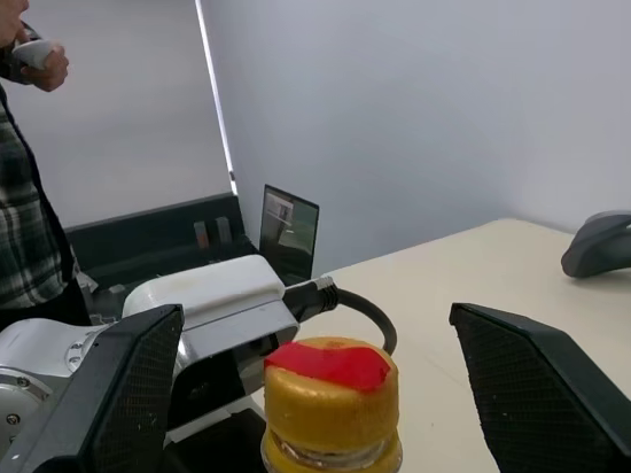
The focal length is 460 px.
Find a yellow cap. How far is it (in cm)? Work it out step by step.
Pixel: (317, 416)
Edges: (266, 415), (398, 415)
Size in pixels = 398 - 266 = 132 px
Physical size ≈ 2.6 cm
Distance = focal length × physical size / size in pixels = 460 × 2.6 / 132 = 9.1 cm
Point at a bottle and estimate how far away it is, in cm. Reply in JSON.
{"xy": [332, 450], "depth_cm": 8.6}
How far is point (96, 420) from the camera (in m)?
0.061
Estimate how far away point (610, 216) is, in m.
0.491
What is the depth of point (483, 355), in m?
0.089
